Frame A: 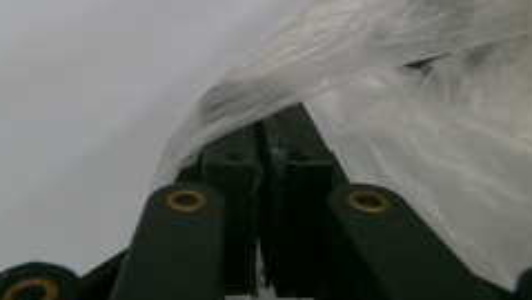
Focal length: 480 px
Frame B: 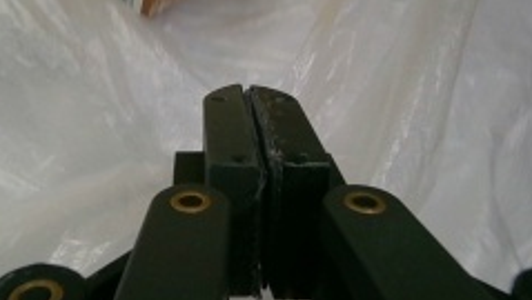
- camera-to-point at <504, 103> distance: 19.5 centimetres
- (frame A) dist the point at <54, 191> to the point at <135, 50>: 4.3 centimetres
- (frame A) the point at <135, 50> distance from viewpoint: 12.4 centimetres
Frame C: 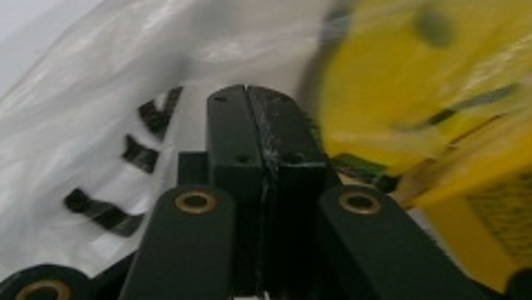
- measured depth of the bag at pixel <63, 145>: 9.4 centimetres
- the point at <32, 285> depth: 5.8 centimetres
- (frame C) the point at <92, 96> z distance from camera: 10.0 centimetres
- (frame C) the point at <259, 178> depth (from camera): 8.0 centimetres
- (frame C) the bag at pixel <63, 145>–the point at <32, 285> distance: 4.2 centimetres
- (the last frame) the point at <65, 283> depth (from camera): 5.9 centimetres
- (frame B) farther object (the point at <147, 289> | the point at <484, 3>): the point at <484, 3>
